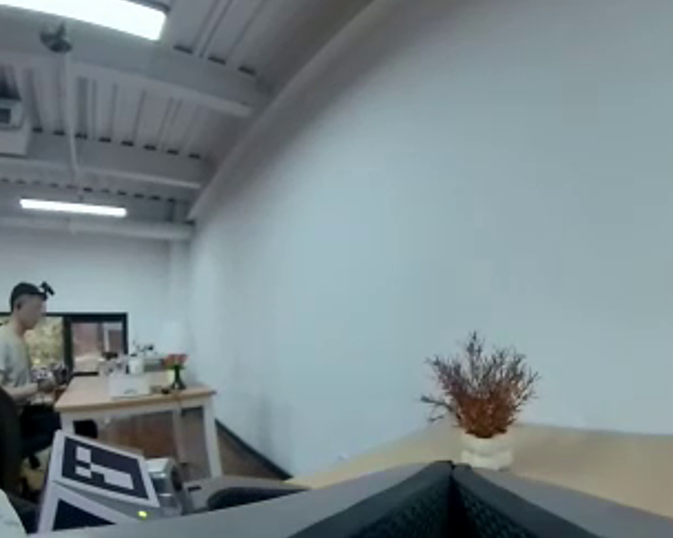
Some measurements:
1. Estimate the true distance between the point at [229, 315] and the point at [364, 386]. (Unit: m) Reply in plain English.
The segment joining the point at [229, 315] and the point at [364, 386] has a length of 1.75m.
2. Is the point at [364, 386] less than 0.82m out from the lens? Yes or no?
no
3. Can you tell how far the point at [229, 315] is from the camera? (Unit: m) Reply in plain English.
In camera coordinates, the point at [229, 315] has a depth of 2.86m.
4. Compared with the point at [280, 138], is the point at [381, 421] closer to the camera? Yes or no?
yes
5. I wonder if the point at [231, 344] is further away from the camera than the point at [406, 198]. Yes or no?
yes
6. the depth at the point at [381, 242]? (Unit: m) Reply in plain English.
Looking through the camera, the point at [381, 242] is about 1.36m away.
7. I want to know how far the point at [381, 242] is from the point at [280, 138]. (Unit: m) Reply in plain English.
Taking depth into account, the point at [381, 242] and the point at [280, 138] are 1.29m apart.
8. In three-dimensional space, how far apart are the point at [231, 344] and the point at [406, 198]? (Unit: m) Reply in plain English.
The real-world distance between the point at [231, 344] and the point at [406, 198] is approximately 2.13m.
